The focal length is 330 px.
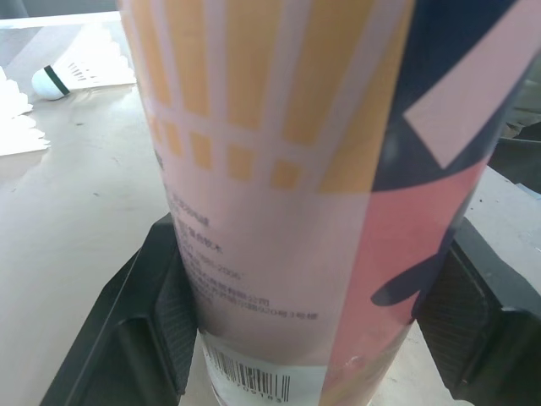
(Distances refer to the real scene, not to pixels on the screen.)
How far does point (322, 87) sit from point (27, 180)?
7.60 inches

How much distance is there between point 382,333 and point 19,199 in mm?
181

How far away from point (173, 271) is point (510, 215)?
0.155m

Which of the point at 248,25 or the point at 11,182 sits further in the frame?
the point at 11,182

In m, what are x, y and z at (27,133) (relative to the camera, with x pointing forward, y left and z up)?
(0.193, 0.144, 0.041)

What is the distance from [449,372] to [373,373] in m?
0.015

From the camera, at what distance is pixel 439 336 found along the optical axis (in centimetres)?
6.8

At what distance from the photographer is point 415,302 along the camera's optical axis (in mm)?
62

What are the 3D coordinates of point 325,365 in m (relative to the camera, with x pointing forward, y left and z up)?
(0.061, -0.010, -0.030)

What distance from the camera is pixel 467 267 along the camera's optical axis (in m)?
0.061

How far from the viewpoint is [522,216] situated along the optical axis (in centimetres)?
14.9

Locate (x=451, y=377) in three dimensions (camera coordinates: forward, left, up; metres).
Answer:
(0.065, -0.036, -0.034)

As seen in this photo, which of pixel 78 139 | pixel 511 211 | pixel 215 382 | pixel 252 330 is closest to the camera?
pixel 252 330

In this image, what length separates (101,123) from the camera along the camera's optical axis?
0.227m

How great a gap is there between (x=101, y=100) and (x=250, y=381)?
0.258 m

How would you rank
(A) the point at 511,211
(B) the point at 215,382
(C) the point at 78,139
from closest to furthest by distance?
(B) the point at 215,382, (A) the point at 511,211, (C) the point at 78,139

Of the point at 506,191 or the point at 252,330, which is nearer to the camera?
the point at 252,330

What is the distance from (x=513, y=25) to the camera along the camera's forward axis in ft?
0.131

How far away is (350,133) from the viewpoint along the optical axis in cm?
4.4

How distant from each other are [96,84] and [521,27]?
295mm

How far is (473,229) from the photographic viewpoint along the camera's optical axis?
0.068 meters

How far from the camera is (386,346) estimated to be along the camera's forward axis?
6.5cm
